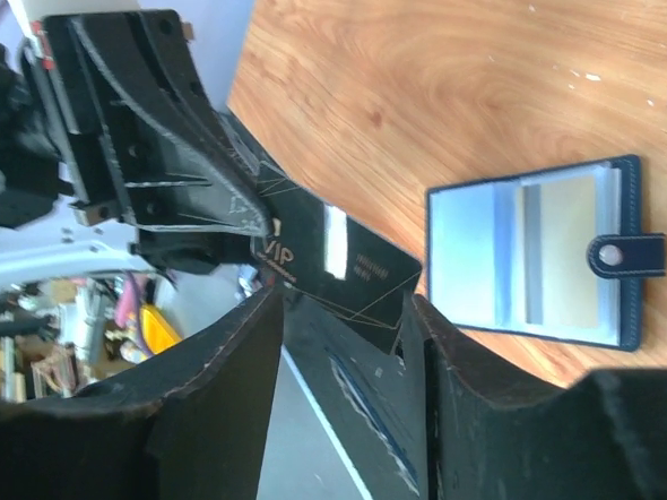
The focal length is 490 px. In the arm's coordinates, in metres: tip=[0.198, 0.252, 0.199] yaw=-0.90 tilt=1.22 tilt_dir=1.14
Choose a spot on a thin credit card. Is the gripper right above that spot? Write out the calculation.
Thin credit card: pixel (339, 264)
Spot straight below the gripper: (606, 295)
Error right in the picture ≈ -0.039 m
Error up in the picture ≈ 0.014 m
Picture right, in the arm's axes = (cos(yaw), sin(yaw)) = (cos(-0.90), sin(-0.90)) = (0.622, -0.783)
Picture up, in the arm's axes = (-sin(yaw), cos(yaw)) = (0.783, 0.622)
Move = error right × picture right + error up × picture up = -0.039 × (0.622, -0.783) + 0.014 × (0.783, 0.622) = (-0.013, 0.039) m
Target = tip + move = (0.198, 0.252) + (-0.013, 0.039) = (0.185, 0.291) m
Length of the move = √((-0.013)² + 0.039²) = 0.041 m
Lined up (within 0.02 m)? 0.041 ≥ 0.02, so no
